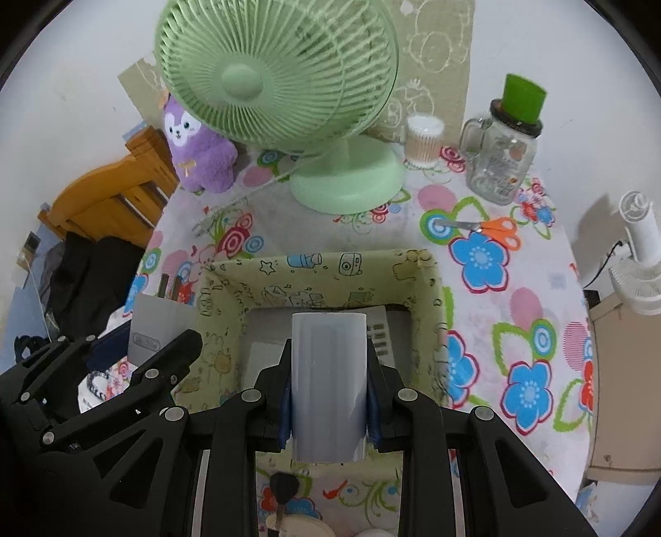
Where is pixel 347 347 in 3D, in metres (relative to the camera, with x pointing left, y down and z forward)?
(-0.007, 0.022, 0.086)

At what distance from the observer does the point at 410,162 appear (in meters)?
0.350

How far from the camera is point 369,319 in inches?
9.18

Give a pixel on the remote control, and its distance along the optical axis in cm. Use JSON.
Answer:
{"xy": [380, 331], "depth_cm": 22.6}

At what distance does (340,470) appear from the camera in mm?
200

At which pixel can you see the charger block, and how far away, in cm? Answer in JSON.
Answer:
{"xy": [161, 331], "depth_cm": 12.2}

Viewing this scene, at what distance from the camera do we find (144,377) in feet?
0.281

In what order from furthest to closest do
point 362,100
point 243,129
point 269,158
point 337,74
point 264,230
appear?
point 269,158 > point 264,230 > point 243,129 > point 362,100 > point 337,74

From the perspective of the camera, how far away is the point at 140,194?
0.491m

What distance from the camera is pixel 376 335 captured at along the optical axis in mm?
225

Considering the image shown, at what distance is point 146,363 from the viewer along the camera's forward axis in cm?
9.5

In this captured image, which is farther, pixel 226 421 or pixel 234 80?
pixel 234 80

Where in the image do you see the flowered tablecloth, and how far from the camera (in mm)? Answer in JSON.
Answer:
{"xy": [517, 314], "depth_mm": 232}

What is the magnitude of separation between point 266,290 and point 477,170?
1.018 feet

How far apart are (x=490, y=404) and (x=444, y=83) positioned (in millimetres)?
431

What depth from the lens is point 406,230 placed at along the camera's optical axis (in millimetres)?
301

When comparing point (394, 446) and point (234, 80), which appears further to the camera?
point (234, 80)

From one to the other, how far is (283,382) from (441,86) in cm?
42.7

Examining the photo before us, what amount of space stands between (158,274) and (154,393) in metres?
0.341

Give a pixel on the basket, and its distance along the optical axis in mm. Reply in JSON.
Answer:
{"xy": [322, 273], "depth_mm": 198}

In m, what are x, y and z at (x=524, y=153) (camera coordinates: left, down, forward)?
(-0.234, -0.155, 0.207)
